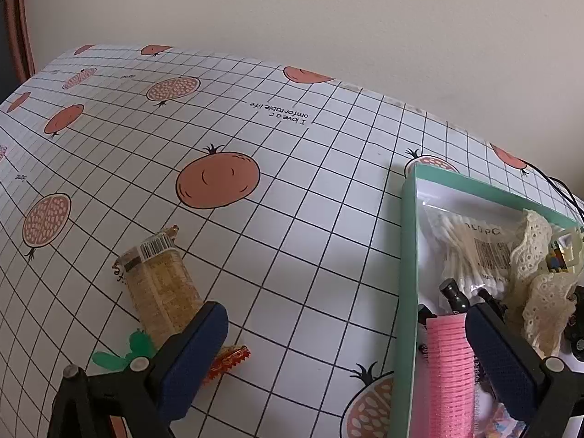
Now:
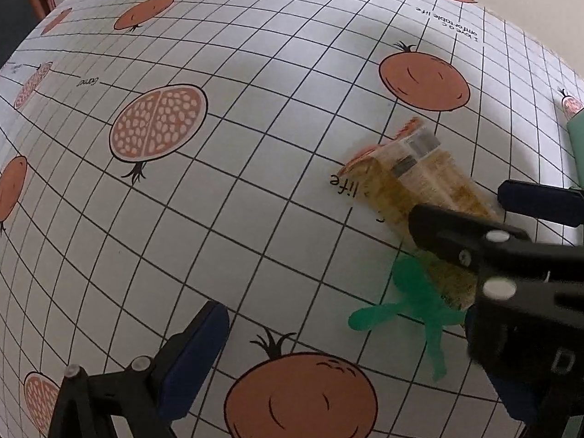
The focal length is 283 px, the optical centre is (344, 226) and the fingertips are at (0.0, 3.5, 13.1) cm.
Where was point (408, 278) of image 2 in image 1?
[138, 346]
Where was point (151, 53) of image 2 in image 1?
[55, 163]
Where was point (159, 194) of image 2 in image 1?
[38, 271]
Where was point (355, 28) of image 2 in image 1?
[179, 138]
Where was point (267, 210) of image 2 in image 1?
[80, 289]
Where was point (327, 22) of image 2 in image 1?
[161, 135]
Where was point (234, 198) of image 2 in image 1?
[68, 279]
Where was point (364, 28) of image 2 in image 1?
[186, 136]
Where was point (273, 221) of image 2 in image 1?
[82, 297]
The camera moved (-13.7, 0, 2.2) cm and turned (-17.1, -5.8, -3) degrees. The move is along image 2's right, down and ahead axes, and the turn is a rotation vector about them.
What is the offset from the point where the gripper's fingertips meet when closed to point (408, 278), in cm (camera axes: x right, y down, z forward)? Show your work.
Match in image 1: (138, 346)
Lens distortion: too large to triangulate
Depth by eye ~ 13.0 cm
Right of the camera ~ 3.1 cm
Down from the camera ~ 2.5 cm
Offset = (right, down, depth) - fingertips = (3.1, 2.5, 13.0) - (0.0, 3.5, 13.1) = (3.1, -1.0, -0.1) cm
Between the fingers? maybe
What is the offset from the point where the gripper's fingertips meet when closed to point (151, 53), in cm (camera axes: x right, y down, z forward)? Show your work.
Match in image 1: (55, 163)
Lens distortion: too large to triangulate
Depth by eye ~ 15.1 cm
Right of the camera ~ -15.2 cm
Down from the camera ~ -13.6 cm
Offset = (right, down, depth) - fingertips = (-15.2, -13.6, 15.1) - (0.0, 3.5, 13.1) = (-15.2, -17.1, 2.0) cm
Between the fingers? no
